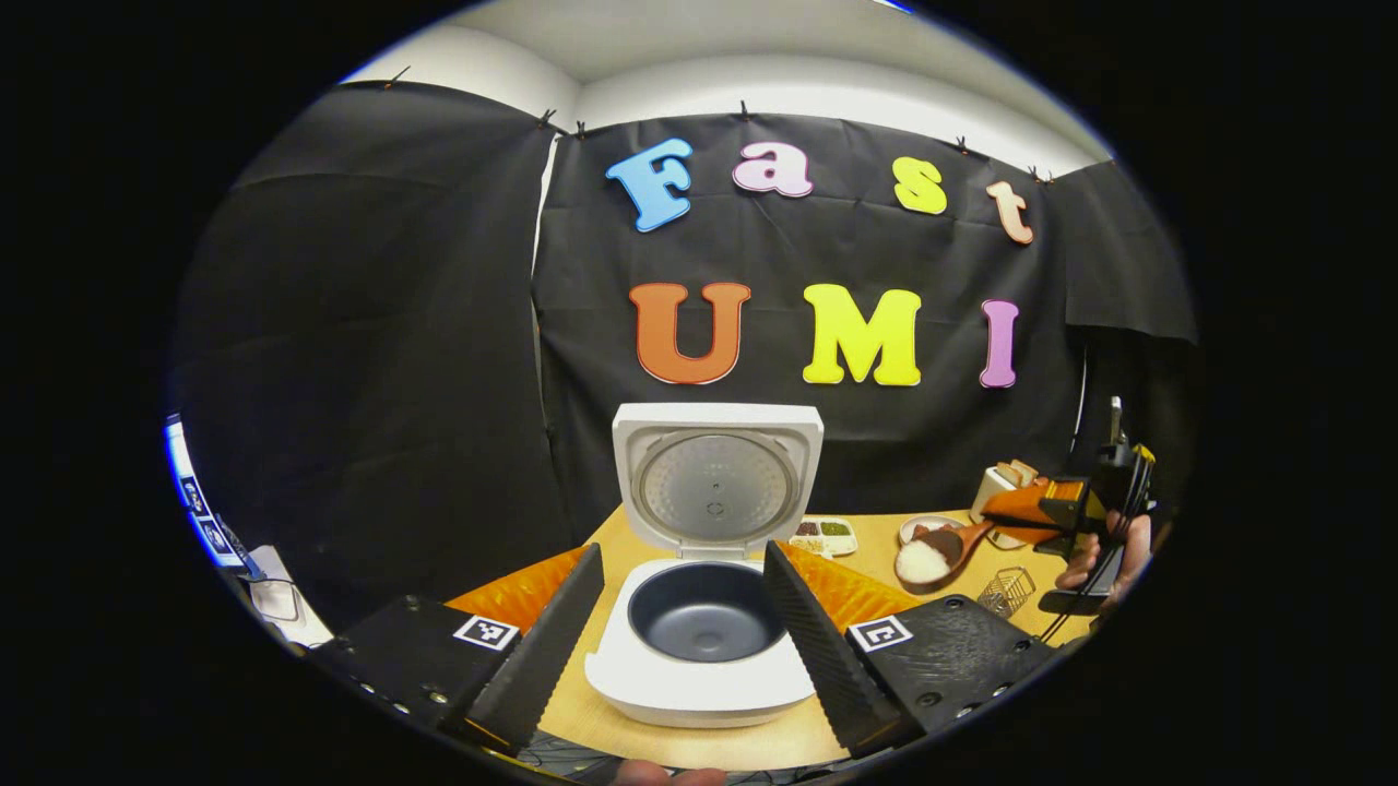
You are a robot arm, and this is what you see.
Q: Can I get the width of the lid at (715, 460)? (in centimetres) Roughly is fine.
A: Approximately 21 cm.
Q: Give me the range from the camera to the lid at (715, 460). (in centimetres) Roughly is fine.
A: 37 cm or so.
